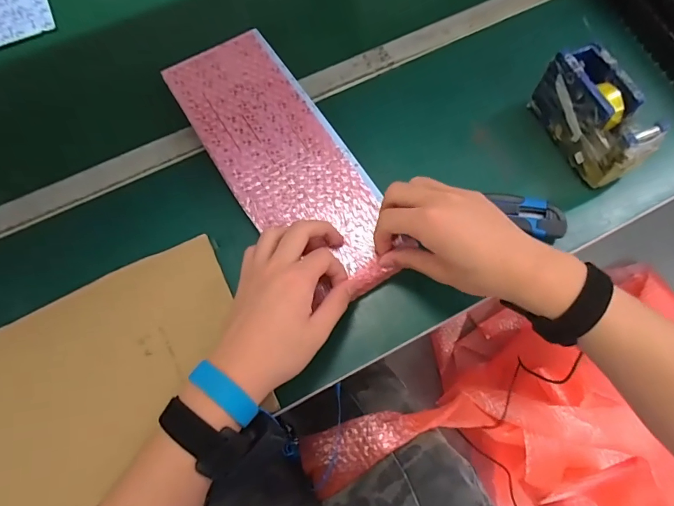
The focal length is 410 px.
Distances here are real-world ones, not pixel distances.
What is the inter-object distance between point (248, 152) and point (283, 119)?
2.20 inches

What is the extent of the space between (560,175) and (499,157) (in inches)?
2.76

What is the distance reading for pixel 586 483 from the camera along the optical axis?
0.865 meters

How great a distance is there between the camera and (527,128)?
46.9 centimetres

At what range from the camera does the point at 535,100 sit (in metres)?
0.467

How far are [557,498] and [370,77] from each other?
976 millimetres

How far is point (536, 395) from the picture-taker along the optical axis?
0.873 metres

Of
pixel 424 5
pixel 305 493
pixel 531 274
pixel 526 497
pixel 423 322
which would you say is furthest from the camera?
pixel 424 5

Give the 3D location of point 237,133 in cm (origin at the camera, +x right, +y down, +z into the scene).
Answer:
(-11.0, -13.2, 45.9)

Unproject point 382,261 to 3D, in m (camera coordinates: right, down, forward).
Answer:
(0.044, 0.008, 0.390)

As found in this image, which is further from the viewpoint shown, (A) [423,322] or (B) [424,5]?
(B) [424,5]

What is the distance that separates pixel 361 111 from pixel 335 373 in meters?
0.312

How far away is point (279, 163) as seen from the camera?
1.447 ft

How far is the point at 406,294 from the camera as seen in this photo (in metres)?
0.411

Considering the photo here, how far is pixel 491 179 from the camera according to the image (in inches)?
18.70

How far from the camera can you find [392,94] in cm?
50.3

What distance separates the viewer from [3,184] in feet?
3.313

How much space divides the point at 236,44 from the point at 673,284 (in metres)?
1.405

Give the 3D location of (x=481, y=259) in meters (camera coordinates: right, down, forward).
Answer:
(0.111, 0.005, 0.310)

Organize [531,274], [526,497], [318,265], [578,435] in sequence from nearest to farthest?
[531,274]
[318,265]
[578,435]
[526,497]

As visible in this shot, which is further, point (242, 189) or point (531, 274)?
point (242, 189)

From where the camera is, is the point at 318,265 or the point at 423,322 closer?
the point at 318,265

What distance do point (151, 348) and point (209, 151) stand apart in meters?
0.212
